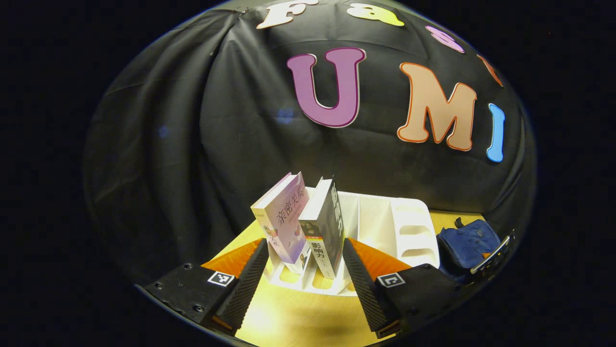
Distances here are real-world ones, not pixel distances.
As the crow flies, the spot at pixel <265, 86> to the spot at pixel <337, 225> is 60.6 cm.
The range from the camera to the spot at pixel <179, 155> is 42.8 cm.
Looking through the camera, the spot at pixel <246, 150> is about 60.4 cm away.
Straight-line distance, the spot at pixel <246, 150> to the spot at pixel <302, 97>: 33.4 cm.
The z-distance from the camera to the spot at pixel <302, 97> is 49.0 cm.
Of the spot at pixel <265, 86> and the spot at pixel <337, 225>, the one in front from the camera's view is the spot at pixel <337, 225>.
From where the picture was taken, the spot at pixel <238, 237> is about 38.6 cm away.
Looking through the camera, the spot at pixel <382, 173> is about 54.6 cm away.
